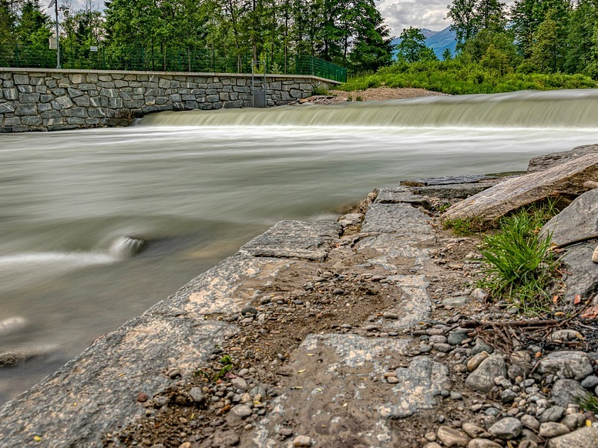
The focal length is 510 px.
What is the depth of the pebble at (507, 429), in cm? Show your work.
Opposite edges: (487, 429), (522, 429)
True size ≈ 9.0 cm
Apparent size = 522 − 487 = 35 px
Depth = focal length × true size ÷ apparent size = 510 × 9.0 ÷ 35 = 131.1 cm
